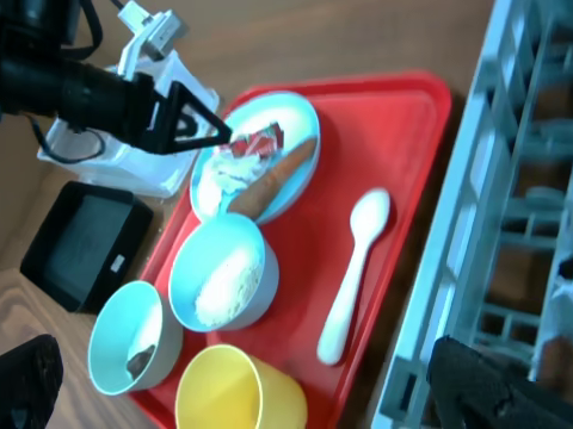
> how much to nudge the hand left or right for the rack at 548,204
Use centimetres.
Right: 19.7 centimetres.
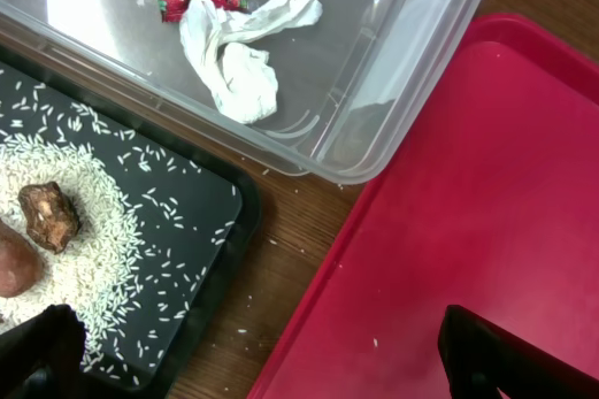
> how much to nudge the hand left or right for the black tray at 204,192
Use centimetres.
Left: 3.9 centimetres.
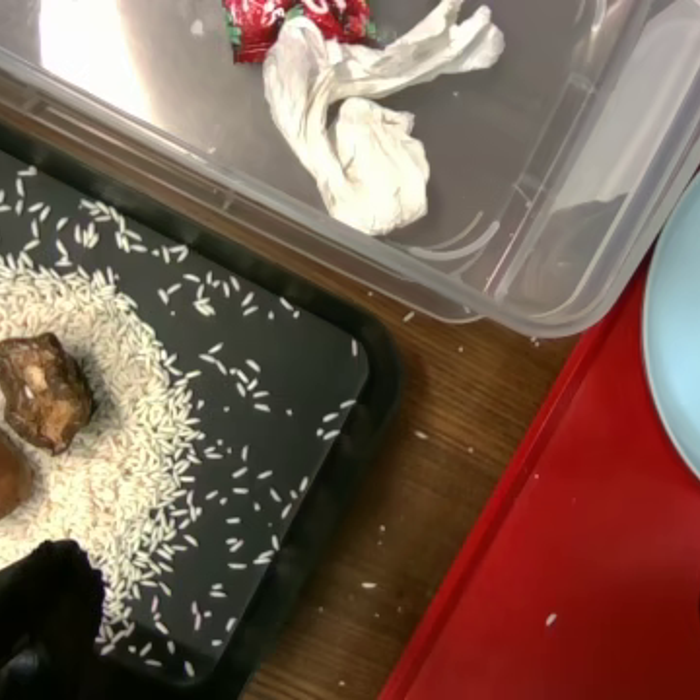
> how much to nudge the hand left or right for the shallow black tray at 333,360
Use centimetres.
Left: 2.7 centimetres.
